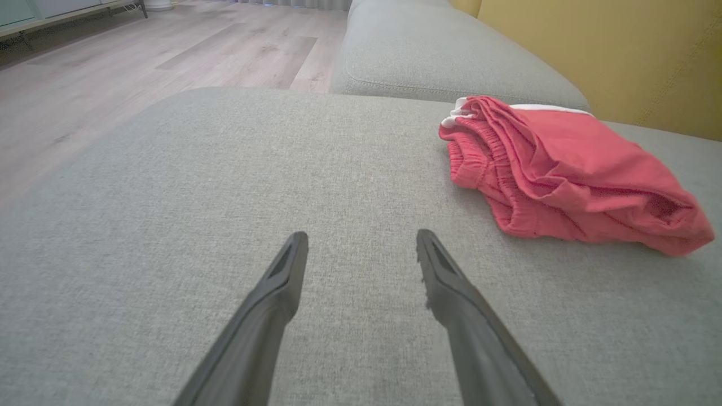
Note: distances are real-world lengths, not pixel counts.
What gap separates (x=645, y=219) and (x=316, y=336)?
0.666 ft

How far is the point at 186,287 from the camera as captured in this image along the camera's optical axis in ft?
0.50

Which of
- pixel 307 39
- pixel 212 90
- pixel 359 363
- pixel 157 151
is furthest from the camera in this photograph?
pixel 307 39

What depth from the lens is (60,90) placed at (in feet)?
3.72

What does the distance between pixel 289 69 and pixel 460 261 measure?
1644 mm

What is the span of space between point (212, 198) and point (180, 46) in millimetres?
2068

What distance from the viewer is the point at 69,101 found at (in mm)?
1059

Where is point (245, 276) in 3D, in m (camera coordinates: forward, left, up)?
(0.160, 0.067, -0.036)

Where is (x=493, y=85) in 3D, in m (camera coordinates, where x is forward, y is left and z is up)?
(0.539, -0.262, 0.256)

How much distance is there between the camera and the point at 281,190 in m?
0.21

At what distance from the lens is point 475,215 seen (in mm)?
202

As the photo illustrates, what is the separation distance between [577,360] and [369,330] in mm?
110

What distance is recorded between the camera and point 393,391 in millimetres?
128

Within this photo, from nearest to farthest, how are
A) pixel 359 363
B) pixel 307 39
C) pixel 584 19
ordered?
pixel 359 363
pixel 584 19
pixel 307 39

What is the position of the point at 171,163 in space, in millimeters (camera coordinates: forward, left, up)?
(232, 161, 44)

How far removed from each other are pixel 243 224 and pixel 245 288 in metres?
0.05

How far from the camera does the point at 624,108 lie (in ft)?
1.79

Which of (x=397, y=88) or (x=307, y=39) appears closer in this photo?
(x=397, y=88)

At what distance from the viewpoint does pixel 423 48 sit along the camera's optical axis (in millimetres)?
607

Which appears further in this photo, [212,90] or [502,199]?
[212,90]

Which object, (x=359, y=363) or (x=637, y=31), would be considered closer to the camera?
(x=359, y=363)

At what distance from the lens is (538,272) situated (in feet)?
0.56
